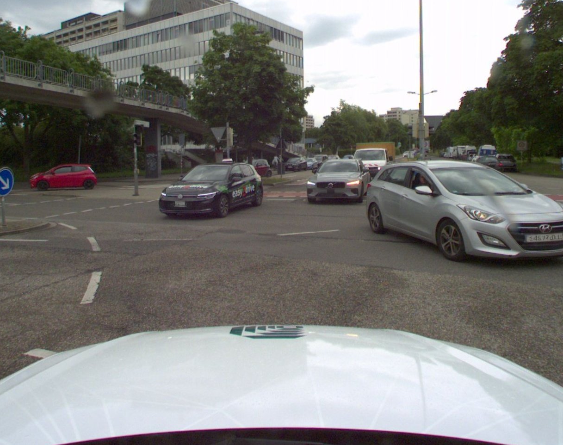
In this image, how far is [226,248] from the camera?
25.7ft

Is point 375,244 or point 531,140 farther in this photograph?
point 531,140

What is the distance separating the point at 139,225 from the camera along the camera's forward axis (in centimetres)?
1047

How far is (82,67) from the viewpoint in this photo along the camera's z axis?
109 feet

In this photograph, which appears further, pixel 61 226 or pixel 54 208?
pixel 54 208

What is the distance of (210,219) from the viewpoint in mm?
11676

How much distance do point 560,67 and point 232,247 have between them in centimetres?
3240

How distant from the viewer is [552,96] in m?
32.5

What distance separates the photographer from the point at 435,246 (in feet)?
24.2

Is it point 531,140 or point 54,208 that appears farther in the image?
point 531,140

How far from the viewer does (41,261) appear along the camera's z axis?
6.97 m

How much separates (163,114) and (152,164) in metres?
3.91

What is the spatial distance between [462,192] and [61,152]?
40.1 meters

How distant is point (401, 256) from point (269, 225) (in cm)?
415

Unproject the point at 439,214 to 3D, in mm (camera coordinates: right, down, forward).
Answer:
(2386, -149, 7056)

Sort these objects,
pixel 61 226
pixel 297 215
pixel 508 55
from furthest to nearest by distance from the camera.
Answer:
pixel 508 55 → pixel 297 215 → pixel 61 226

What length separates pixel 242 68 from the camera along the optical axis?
76.9 feet

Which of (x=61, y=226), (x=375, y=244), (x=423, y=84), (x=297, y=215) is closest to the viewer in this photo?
(x=375, y=244)

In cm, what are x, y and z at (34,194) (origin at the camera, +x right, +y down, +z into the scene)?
(-1202, -134, 2120)

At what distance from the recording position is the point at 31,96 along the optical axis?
22362mm

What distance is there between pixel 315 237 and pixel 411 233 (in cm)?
184

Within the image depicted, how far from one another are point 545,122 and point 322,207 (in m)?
28.4

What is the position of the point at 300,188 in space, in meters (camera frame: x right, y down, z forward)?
(0.86, -1.69, 21.99)
